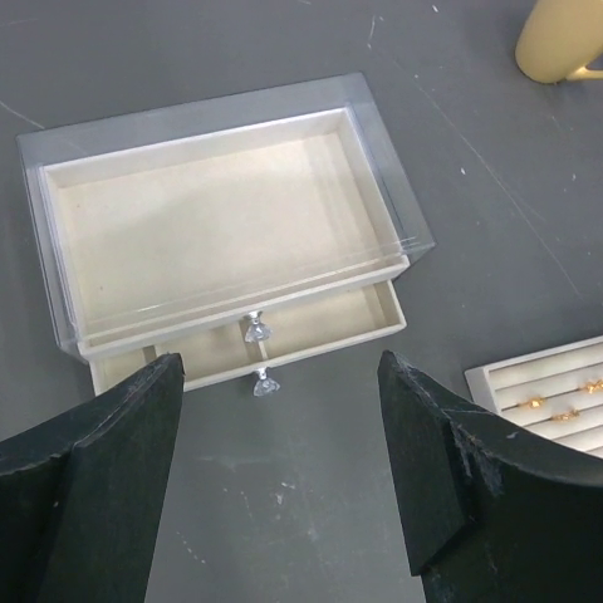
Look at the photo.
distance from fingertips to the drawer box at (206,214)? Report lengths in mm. approx. 231 mm
